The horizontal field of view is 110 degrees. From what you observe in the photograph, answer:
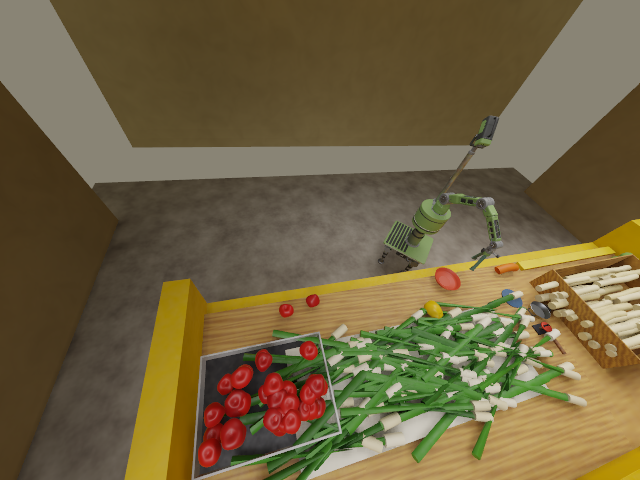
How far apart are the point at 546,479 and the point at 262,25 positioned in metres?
5.722

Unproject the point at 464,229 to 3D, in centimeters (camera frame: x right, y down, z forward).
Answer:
(265.2, -19.3, 412.2)

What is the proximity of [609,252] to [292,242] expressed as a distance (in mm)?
4157

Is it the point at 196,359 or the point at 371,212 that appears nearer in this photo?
the point at 196,359

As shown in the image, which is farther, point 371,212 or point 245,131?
point 245,131

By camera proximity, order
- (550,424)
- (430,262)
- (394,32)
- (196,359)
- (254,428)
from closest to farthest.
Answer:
(254,428), (196,359), (550,424), (430,262), (394,32)

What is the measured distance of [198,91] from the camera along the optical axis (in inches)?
153.23

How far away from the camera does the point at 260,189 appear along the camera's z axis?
13.411 feet

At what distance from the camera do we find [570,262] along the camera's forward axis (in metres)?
2.722

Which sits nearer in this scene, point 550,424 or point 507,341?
point 550,424

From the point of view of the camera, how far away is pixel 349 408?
4.919 feet

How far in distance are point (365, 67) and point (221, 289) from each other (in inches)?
180.08

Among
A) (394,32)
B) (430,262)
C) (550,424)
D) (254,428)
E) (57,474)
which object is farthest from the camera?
(394,32)

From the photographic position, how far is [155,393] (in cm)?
118.0

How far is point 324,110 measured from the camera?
4.628 meters

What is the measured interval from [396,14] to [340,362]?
5.146 meters

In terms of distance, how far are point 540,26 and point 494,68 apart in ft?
2.767

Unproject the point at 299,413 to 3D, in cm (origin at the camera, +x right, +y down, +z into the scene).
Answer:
(-12.0, 101.2, 131.1)

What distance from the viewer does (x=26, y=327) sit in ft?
6.274

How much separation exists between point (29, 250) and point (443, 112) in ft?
23.322

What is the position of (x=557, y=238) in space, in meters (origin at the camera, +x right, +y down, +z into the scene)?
(4.545, -0.029, 4.299)

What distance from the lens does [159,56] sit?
3.436 meters

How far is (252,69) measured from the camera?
382.2cm
